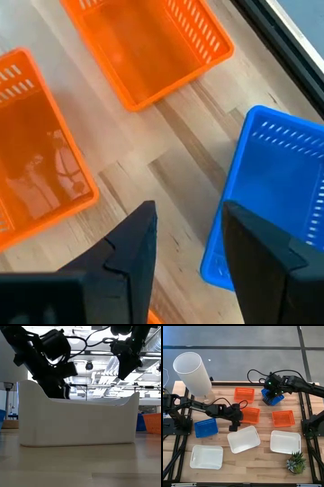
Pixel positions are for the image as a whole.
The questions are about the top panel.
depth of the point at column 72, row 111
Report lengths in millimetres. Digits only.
308
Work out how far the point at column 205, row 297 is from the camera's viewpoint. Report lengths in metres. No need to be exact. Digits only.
0.29
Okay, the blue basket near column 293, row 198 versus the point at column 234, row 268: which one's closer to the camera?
point at column 234, row 268
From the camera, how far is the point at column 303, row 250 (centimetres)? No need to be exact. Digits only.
7
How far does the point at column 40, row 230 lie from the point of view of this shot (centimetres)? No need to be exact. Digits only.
25
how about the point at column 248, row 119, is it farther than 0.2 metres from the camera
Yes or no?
yes
